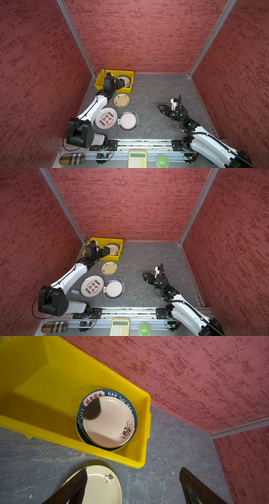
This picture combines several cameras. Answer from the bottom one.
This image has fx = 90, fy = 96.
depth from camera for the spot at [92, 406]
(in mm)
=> Approx. 277 mm.
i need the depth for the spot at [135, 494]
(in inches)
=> Approx. 11.4 in.
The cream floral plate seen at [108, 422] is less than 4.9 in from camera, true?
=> No.
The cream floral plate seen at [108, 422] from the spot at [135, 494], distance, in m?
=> Approx. 0.222 m.
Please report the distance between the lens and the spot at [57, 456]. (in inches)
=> Approx. 9.2 in.
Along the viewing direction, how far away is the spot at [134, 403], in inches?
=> Approx. 15.4 in.
